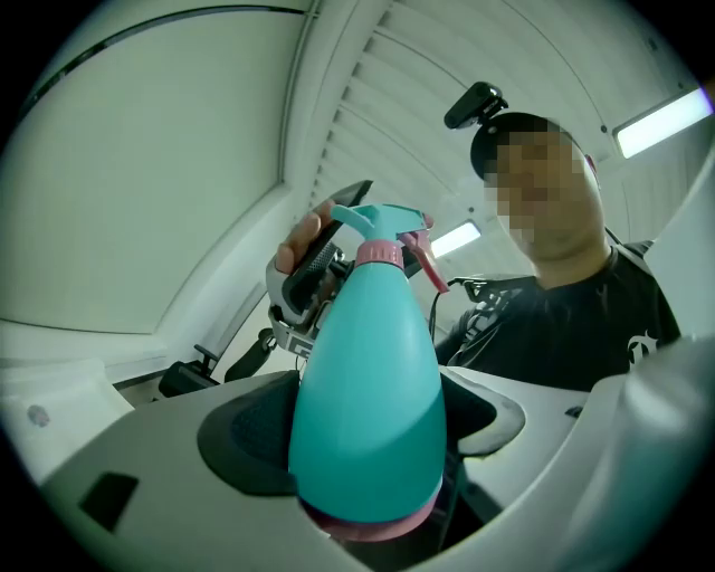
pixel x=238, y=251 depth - 1.59 meters.
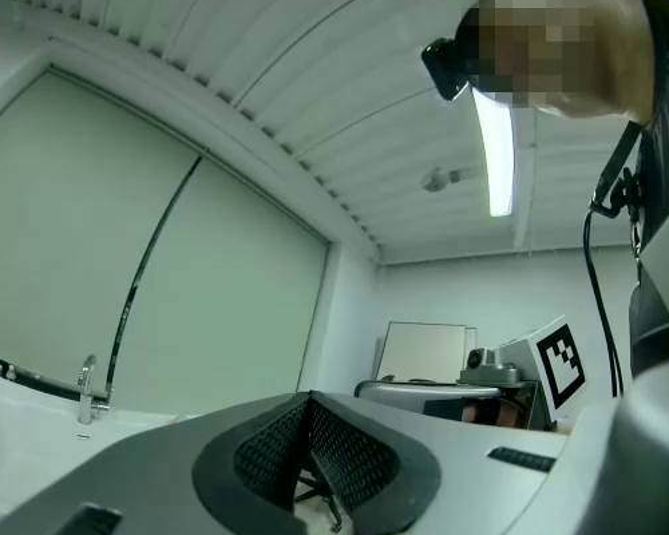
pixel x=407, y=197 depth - 2.15 meters.
